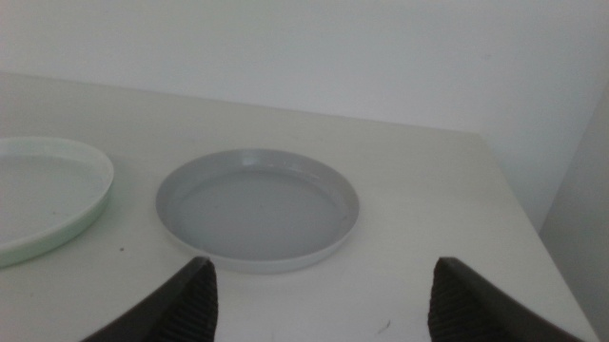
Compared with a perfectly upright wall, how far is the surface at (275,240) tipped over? Roughly 90 deg.
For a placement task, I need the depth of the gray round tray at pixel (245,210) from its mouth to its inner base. Roughly 1.5 centimetres.
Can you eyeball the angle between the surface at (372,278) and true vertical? Roughly 90 deg.
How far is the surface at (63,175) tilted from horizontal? Roughly 1 deg.
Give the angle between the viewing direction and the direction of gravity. Roughly 60 deg.
